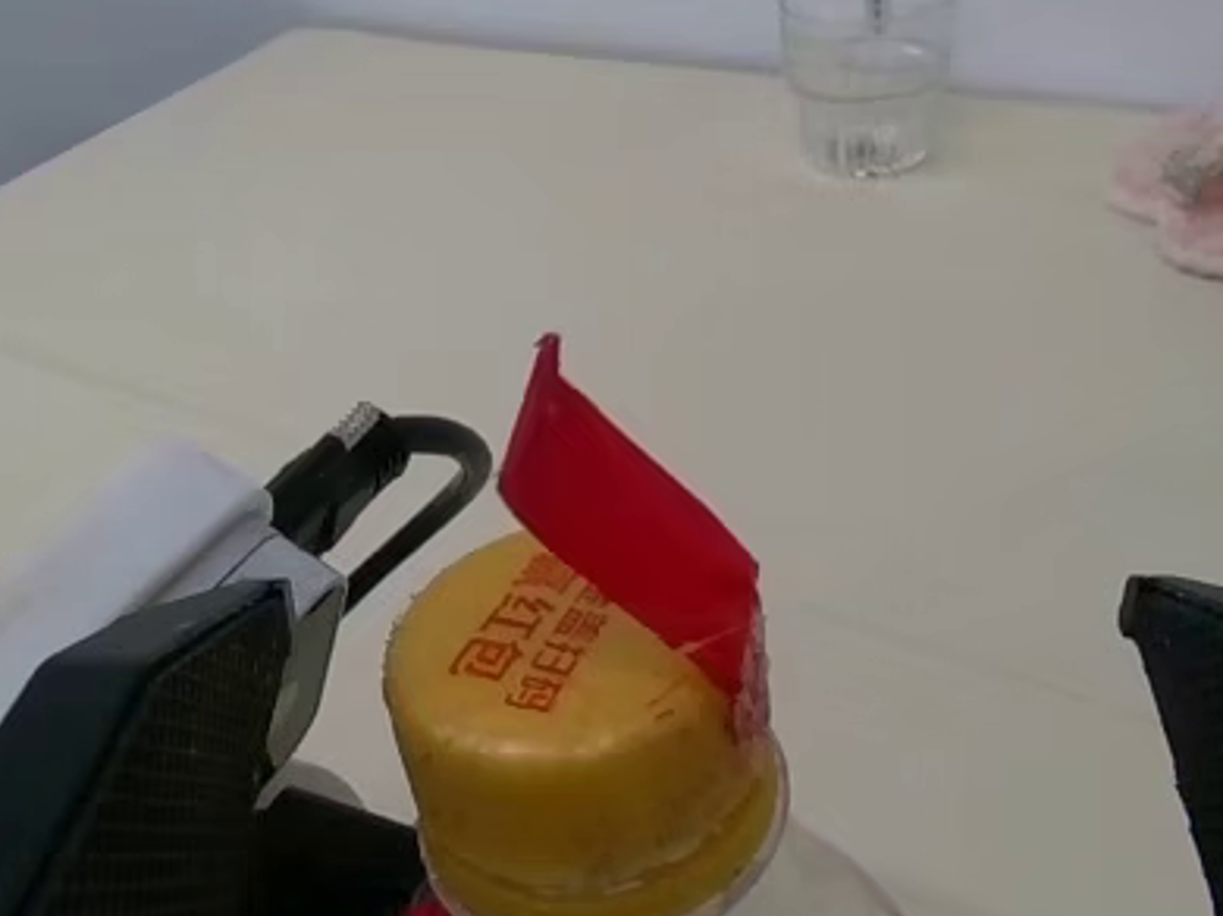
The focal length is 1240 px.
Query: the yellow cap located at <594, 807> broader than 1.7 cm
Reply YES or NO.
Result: YES.
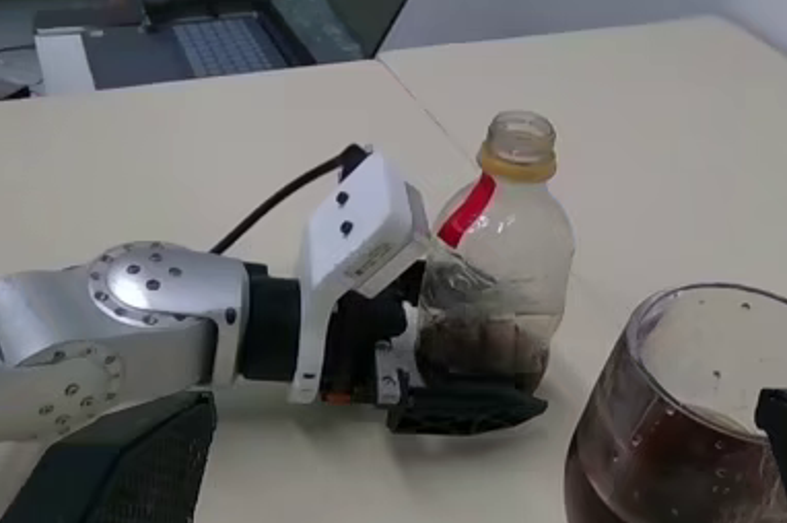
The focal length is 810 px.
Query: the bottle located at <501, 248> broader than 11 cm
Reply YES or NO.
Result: NO.
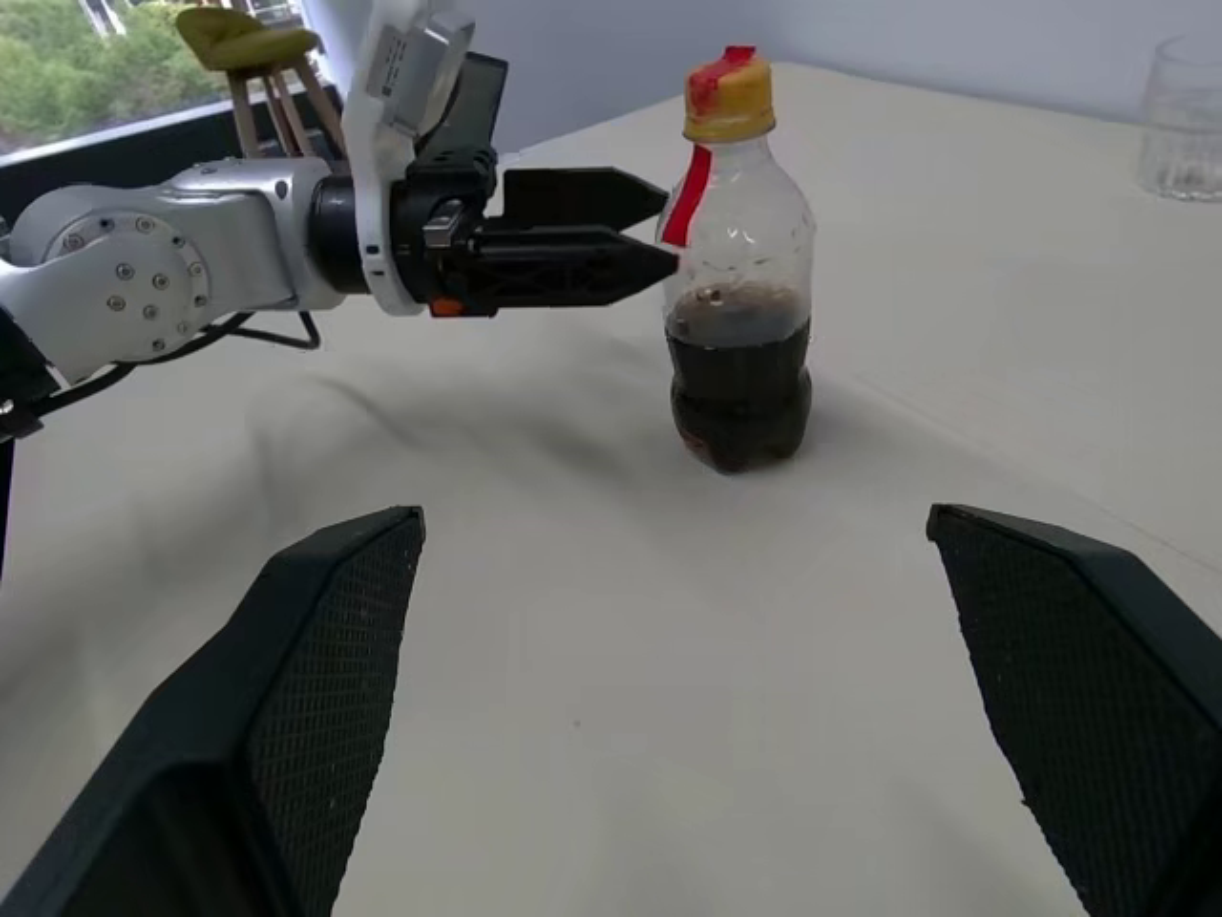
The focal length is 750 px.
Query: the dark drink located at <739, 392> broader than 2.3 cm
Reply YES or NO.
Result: YES.
